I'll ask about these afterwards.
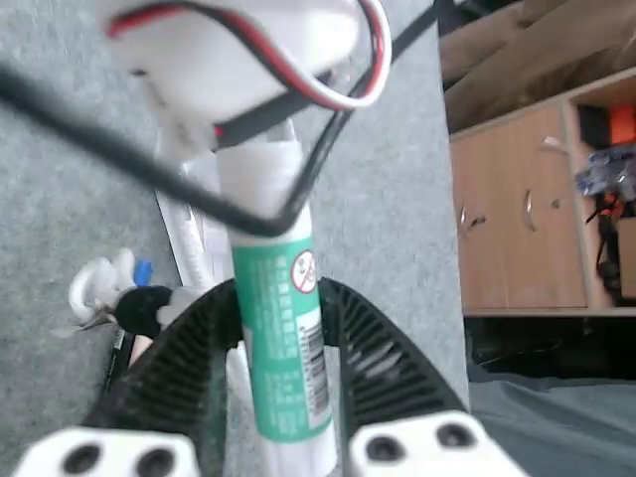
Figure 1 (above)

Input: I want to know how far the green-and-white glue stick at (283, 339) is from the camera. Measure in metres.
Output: 0.12 meters
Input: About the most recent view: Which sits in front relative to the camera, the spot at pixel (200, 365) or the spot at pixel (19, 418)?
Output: The spot at pixel (200, 365)
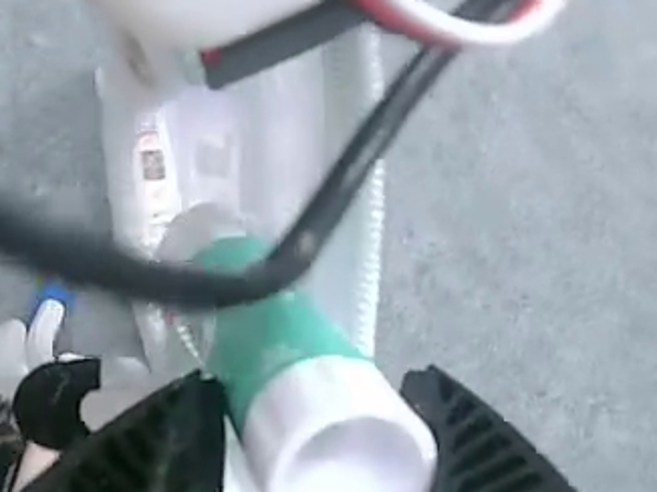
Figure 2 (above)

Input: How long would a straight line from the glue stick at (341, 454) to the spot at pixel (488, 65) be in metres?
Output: 0.34 meters
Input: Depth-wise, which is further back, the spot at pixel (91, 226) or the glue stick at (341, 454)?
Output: The spot at pixel (91, 226)
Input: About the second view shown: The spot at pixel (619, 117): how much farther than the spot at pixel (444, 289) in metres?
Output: 0.06 meters
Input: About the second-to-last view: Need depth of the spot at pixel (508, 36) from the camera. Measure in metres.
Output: 1.13 meters
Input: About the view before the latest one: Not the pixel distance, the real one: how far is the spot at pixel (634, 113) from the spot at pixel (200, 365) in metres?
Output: 1.13 meters
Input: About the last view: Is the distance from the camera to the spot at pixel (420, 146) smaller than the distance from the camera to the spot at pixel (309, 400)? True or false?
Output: False
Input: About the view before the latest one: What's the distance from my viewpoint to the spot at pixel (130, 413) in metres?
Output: 0.08 meters
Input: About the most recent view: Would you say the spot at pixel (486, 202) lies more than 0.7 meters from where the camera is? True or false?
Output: False
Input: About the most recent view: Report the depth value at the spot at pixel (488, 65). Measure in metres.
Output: 0.43 meters
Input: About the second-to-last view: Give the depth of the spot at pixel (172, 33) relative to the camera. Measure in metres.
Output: 0.09 meters
